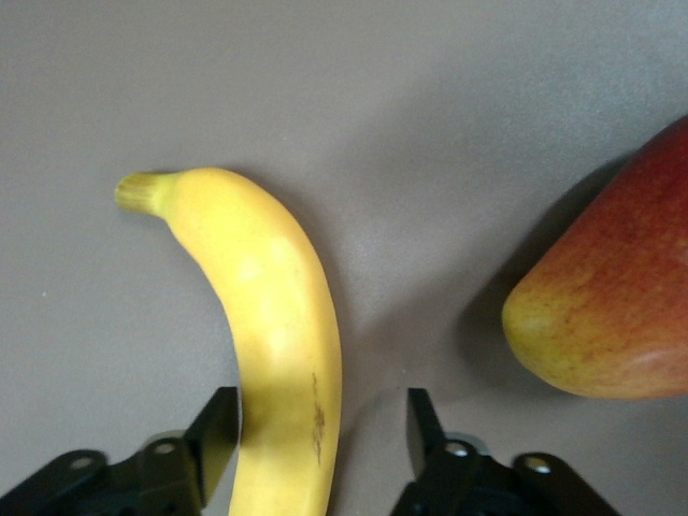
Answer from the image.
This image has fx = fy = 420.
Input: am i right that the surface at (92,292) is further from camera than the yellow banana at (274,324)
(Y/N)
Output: Y
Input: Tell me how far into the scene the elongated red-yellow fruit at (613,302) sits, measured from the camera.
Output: Approximately 4.5 inches
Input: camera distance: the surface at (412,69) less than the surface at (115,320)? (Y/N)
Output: Y
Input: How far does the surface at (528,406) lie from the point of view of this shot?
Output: Approximately 6.5 inches
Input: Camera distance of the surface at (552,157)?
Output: Approximately 6.2 inches
